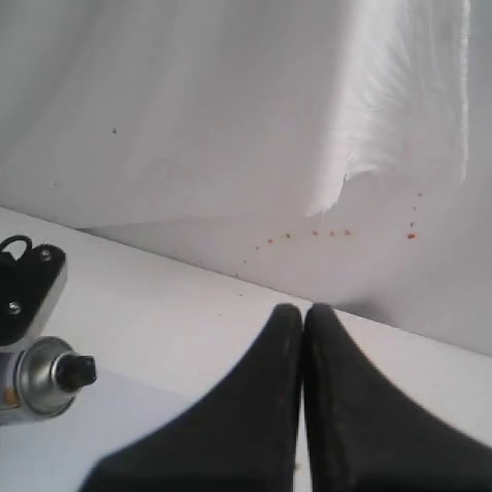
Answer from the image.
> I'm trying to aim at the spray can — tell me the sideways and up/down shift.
0.167 m to the left and 0.135 m down
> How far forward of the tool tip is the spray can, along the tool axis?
0.169 m
